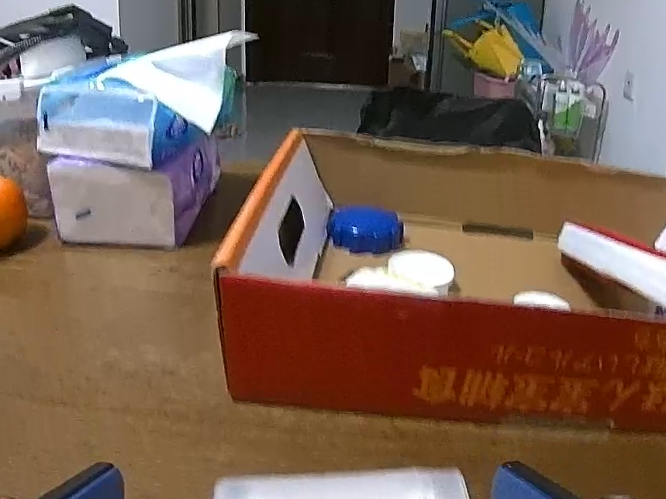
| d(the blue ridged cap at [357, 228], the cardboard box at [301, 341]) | 0.170 m |
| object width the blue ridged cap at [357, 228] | 0.052 m |
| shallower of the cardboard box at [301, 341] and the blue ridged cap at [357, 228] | The cardboard box |
